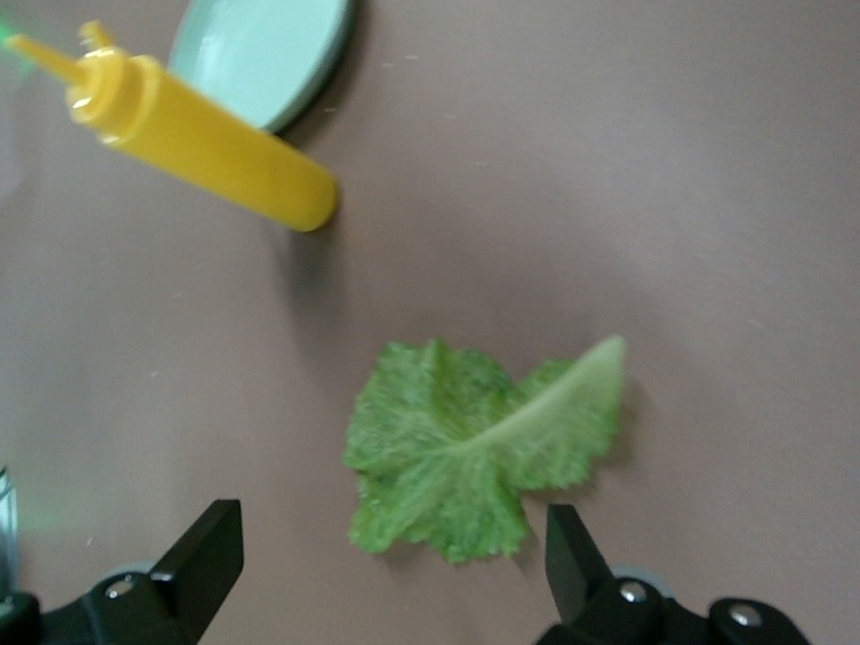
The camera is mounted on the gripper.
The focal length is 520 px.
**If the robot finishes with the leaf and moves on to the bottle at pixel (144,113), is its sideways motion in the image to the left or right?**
Left.

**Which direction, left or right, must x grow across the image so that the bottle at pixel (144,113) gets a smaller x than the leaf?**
Right.

